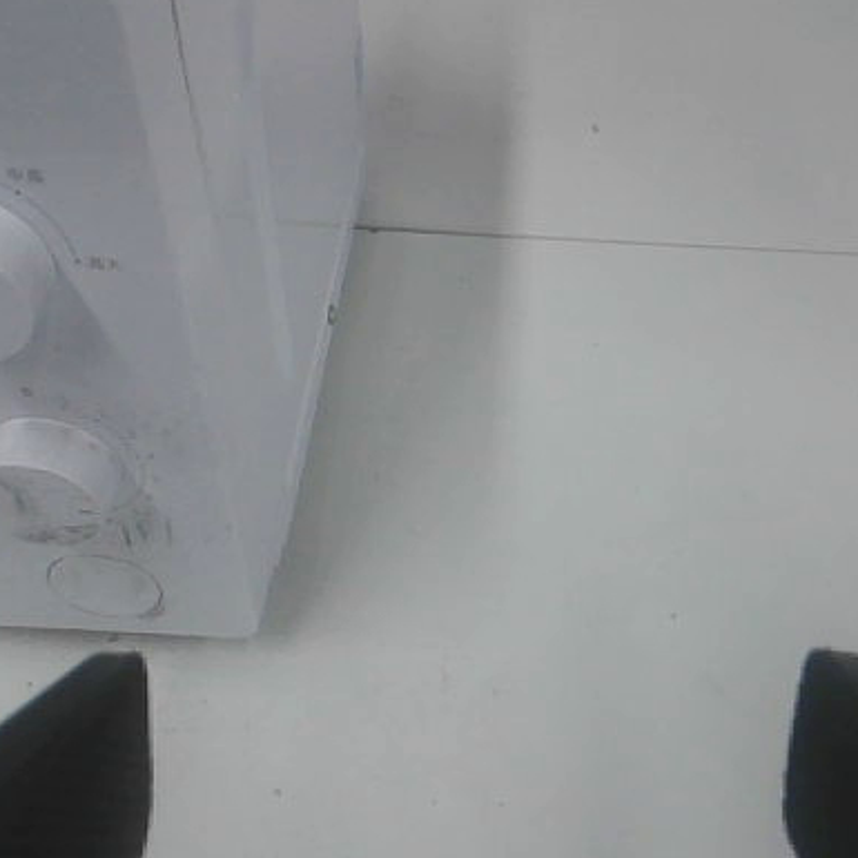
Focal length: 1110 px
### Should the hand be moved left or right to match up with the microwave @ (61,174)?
left

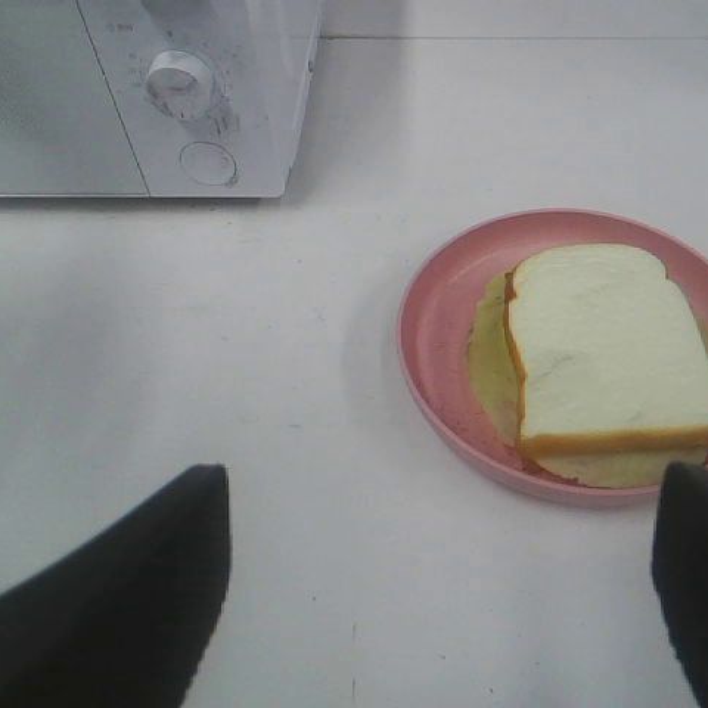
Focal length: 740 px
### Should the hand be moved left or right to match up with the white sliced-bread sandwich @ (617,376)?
right

